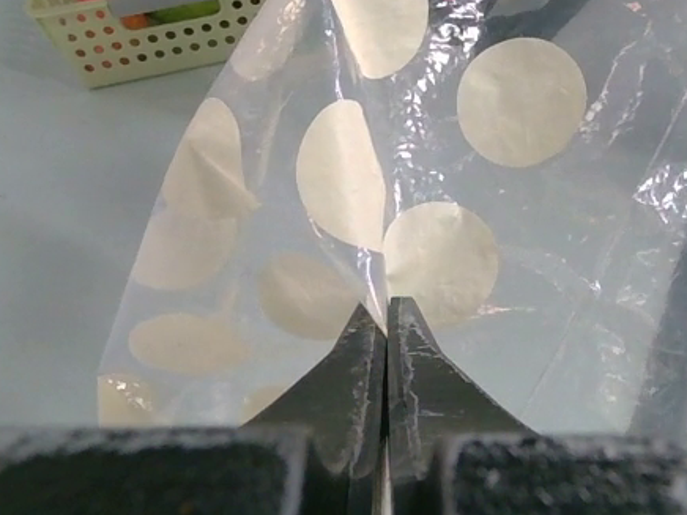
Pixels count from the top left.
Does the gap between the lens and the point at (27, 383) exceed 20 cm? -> yes
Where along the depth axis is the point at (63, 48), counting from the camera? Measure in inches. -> 21.7 in
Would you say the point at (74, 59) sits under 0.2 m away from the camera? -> no
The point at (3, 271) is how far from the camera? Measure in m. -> 0.478 m
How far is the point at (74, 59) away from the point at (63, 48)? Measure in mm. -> 13 mm
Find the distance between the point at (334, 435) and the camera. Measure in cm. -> 7.8 cm
